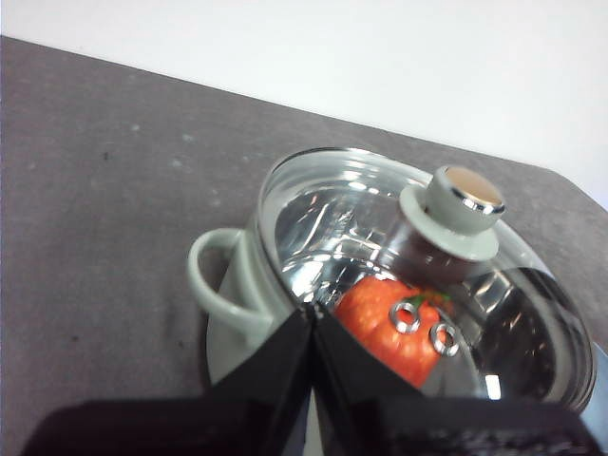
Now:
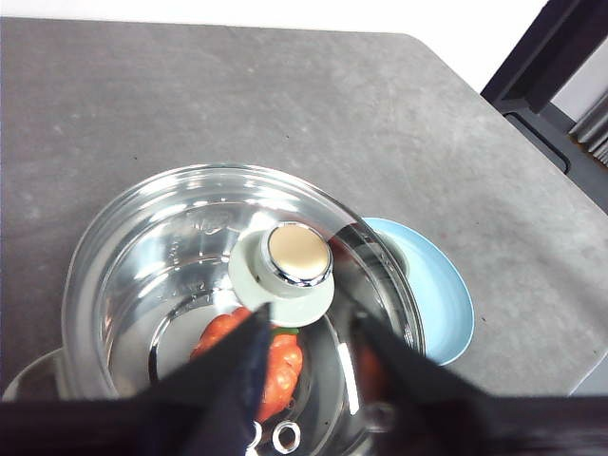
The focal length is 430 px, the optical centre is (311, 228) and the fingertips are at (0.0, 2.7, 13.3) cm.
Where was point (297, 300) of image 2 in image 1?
[464, 238]
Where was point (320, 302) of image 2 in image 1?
[486, 248]
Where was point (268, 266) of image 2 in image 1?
[443, 186]
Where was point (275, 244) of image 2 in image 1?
[450, 174]
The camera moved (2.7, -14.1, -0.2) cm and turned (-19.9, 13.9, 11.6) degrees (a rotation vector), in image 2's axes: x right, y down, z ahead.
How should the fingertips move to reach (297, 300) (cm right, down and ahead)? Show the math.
In image 1: (464, 238)
Lens distortion: small
With the camera's turn undone = (464, 238) rotated by (19.9, -13.9, -11.6) degrees = (343, 66)
Shift in y = 66 − 300 = -234 px
Pixels from centre = 66 − 228 = -162 px
Depth = (focal length × move down − pixels from centre × move ahead) / shift = (430 × (-14.1) − (-162) × (-0.2)) / (-234) = (-6063 − 32.4) / (-234) = -6095.4 / (-234) = 26.0 cm
Right of the camera = (x − centre x) × depth / focal length = (297 − 311) × 26.0 / 430 = -0.8 cm
Down from the camera = (y − centre y) × depth / focal length = (300 − 228) × 26.0 / 430 = 4.4 cm
From the fingertips = (right, down, depth) − fingertips = (-0.8, 4.4, 26.0) − (0.0, 2.7, 13.3) = (-0.8, 1.7, 12.7) cm
Between the fingers? no
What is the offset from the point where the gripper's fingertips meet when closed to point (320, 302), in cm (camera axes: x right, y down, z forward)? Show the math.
In image 1: (486, 248)
Lens distortion: small
With the camera's turn undone = (486, 248) rotated by (19.9, -13.9, -11.6) degrees = (365, 73)
Shift in y = 73 − 302 = -229 px
Pixels from centre = 73 − 228 = -155 px
Depth = (focal length × move down − pixels from centre × move ahead) / shift = (430 × (-14.1) − (-155) × (-0.2)) / (-229) = (-6063 − 31) / (-229) = -6094 / (-229) = 26.6 cm
Right of the camera = (x − centre x) × depth / focal length = (320 − 311) × 26.6 / 430 = 0.6 cm
Down from the camera = (y − centre y) × depth / focal length = (302 − 228) × 26.6 / 430 = 4.6 cm
From the fingertips = (right, down, depth) − fingertips = (0.6, 4.6, 26.6) − (0.0, 2.7, 13.3) = (0.6, 1.9, 13.3) cm
Between the fingers? no
